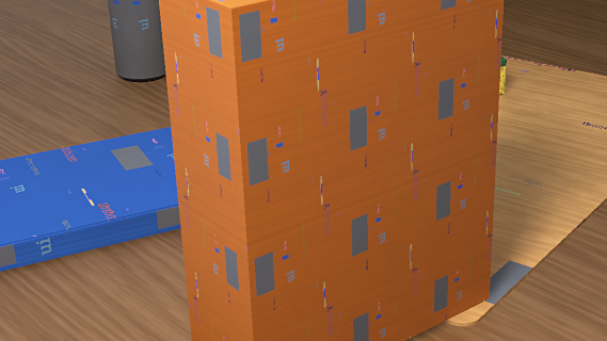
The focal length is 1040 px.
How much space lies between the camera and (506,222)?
2.328 feet

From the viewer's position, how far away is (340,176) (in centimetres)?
51.2

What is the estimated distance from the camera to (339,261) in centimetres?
53.1

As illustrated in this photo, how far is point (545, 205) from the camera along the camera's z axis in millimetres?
731

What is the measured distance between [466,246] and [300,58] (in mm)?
179

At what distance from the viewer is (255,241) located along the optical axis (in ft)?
1.612

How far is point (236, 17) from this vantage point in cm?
44.4

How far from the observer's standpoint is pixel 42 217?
701 mm

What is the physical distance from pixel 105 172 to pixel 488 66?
32.7 cm

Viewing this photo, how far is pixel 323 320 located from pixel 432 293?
0.079m

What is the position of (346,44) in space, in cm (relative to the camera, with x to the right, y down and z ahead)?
(2.0, -5.9, 48.6)

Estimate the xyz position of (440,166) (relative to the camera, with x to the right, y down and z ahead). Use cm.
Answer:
(7.3, -0.2, 55.4)

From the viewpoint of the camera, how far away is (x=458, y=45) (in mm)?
533

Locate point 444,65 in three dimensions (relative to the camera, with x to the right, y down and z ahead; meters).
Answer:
(0.072, -0.054, 0.531)

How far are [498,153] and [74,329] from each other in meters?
0.365

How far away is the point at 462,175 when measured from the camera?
0.568 meters
